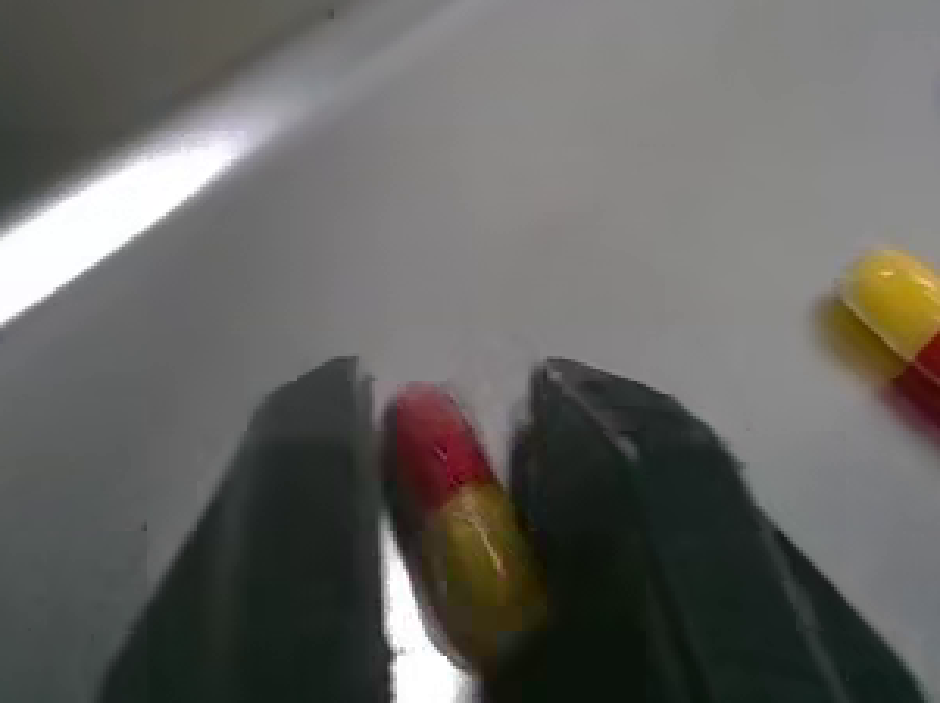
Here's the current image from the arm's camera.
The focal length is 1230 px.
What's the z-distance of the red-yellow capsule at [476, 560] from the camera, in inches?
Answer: 3.6 inches
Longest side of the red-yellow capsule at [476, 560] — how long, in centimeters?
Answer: 2.2 centimeters
